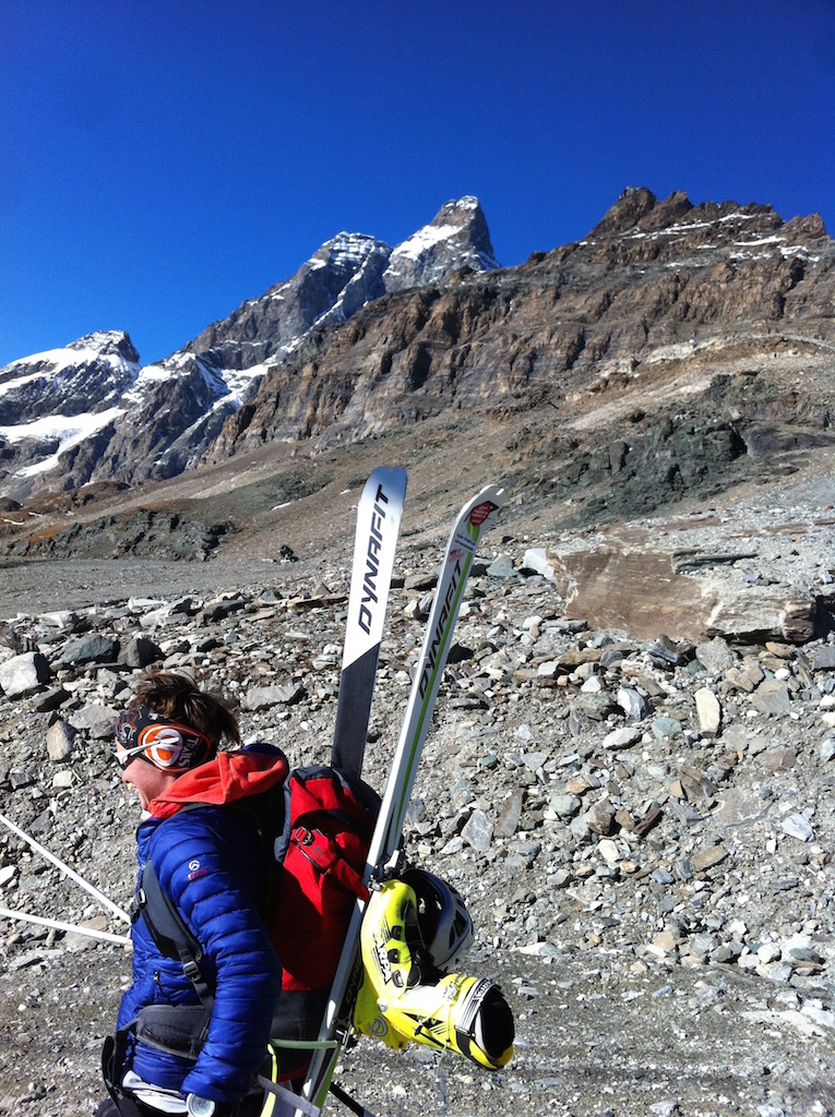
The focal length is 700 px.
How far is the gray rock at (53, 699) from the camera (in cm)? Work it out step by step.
Opposite edges: (32, 707), (68, 692)
Physical size ≈ 39.2 cm
Size in the image = √((68 - 32)² + (707 - 692)²) = 39 px
Distance = focal length · physical size / size in the image = 700 · 39.2 / 39 = 703.6 cm
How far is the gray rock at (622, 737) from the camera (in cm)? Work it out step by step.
Opposite edges: (602, 742), (642, 735)
Physical size ≈ 33.5 cm
Size in the image = √((642 - 602)² + (742 - 735)²) = 41 px
Distance = focal length · physical size / size in the image = 700 · 33.5 / 41 = 572.0 cm
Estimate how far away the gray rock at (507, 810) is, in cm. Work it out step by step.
Opposite edges: (518, 788), (502, 838)
Physical size ≈ 39.5 cm
Size in the image = √((518 - 502)² + (838 - 788)²) = 52 px
Distance = focal length · physical size / size in the image = 700 · 39.5 / 52 = 531.7 cm
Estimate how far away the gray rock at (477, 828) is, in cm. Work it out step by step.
Opposite edges: (488, 817), (471, 847)
Physical size ≈ 25.7 cm
Size in the image = √((488 - 471)² + (847 - 817)²) = 34 px
Distance = focal length · physical size / size in the image = 700 · 25.7 / 34 = 529.1 cm
